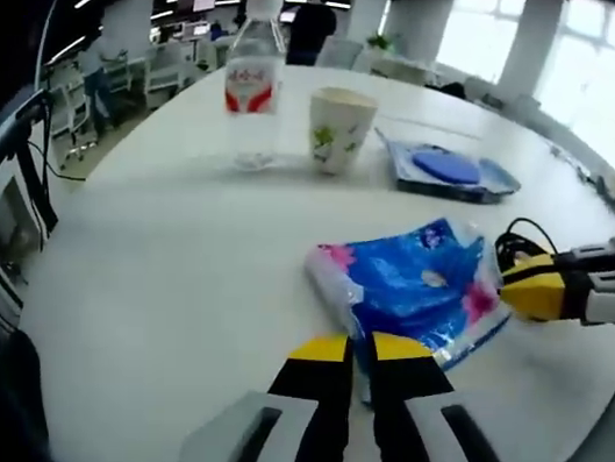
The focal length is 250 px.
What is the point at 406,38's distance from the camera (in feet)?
12.79

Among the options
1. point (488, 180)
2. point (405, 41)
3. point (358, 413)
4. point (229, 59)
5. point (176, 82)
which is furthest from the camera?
point (405, 41)

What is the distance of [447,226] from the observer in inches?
6.97

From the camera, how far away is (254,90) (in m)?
0.19

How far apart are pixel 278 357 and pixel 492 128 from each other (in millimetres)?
889

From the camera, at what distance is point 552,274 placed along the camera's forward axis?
0.317 ft

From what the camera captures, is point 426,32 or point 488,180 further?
point 426,32

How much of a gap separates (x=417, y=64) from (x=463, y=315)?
3.60 m

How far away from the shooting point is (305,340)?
0.443ft

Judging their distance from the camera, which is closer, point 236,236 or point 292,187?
point 236,236

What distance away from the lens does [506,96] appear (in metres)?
1.96

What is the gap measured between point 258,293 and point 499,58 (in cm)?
380.6

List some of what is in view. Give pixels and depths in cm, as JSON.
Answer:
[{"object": "crinkly blue plastic tissue pack", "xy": [412, 286], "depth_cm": 13.7}, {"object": "white round table", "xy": [165, 269], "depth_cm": 16.0}, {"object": "red label", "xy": [254, 89], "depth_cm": 18.7}, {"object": "flat blue wet-wipe packet", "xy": [444, 170], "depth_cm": 27.3}]

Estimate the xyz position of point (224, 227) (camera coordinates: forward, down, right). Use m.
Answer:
(0.194, -0.003, -0.068)

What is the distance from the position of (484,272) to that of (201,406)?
203 mm

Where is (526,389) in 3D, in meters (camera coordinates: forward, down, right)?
(0.096, 0.118, 0.149)

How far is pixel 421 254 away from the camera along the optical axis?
162 mm

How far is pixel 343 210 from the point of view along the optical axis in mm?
219
